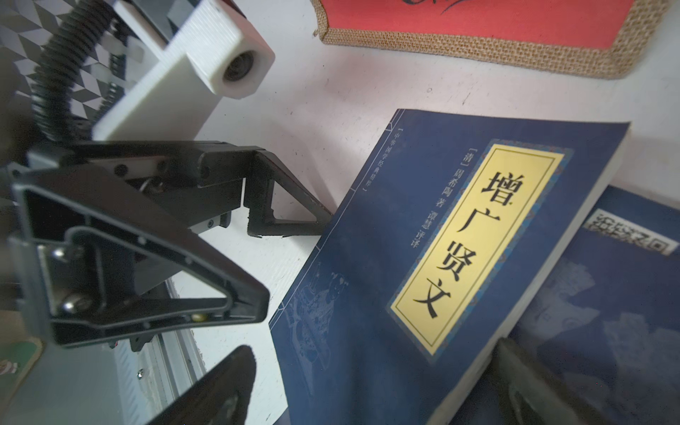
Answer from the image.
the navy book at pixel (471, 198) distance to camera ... 111 millimeters
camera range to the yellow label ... 102 millimeters
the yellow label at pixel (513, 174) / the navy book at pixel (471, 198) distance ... 19 millimeters
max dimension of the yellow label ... 90 millimeters
